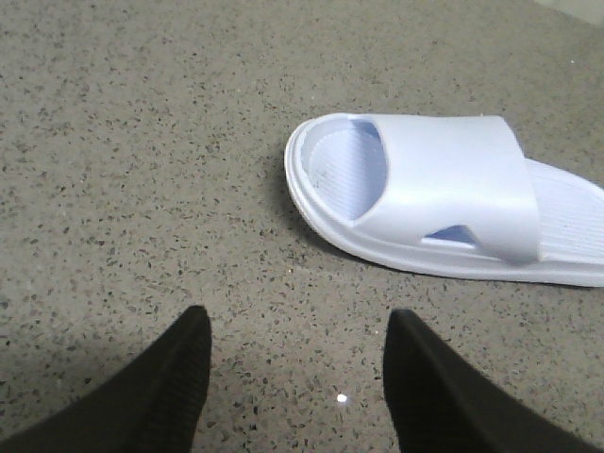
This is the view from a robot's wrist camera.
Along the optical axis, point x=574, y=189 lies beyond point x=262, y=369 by 4.3in.
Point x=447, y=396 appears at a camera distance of 3.1in.
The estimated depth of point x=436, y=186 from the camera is 9.2in.
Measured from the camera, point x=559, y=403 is 9.6in away.
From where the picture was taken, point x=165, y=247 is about 8.5in away.
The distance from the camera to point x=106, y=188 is 8.8in.
